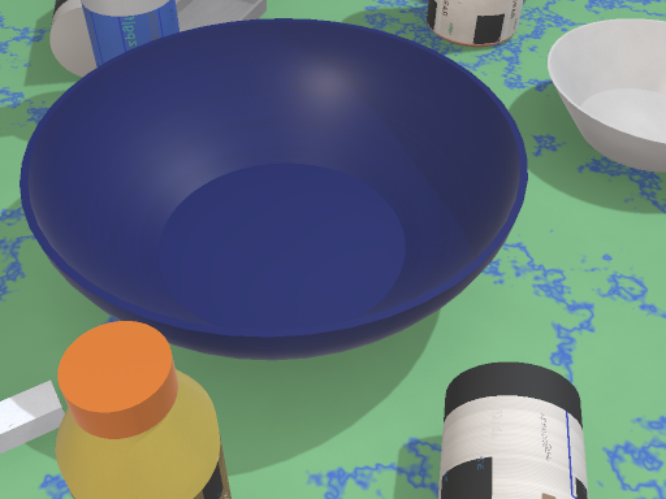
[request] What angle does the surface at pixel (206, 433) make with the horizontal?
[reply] ~64°
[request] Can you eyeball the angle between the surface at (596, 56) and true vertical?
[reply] ~35°
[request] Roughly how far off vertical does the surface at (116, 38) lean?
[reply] ~0°
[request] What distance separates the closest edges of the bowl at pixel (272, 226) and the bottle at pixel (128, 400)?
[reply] ~2.4cm
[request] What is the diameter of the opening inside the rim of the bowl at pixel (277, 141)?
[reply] ~21.8cm
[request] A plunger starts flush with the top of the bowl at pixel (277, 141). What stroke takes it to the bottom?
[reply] ~6.4cm
